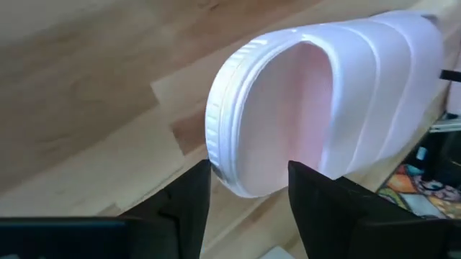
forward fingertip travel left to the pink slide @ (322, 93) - 23 millimeters
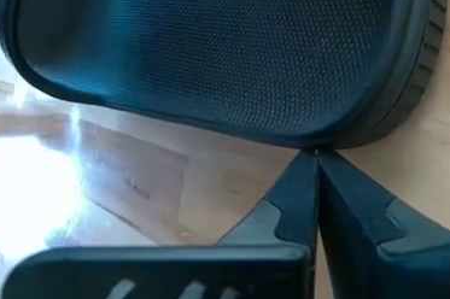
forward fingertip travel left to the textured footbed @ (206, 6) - 49 millimeters
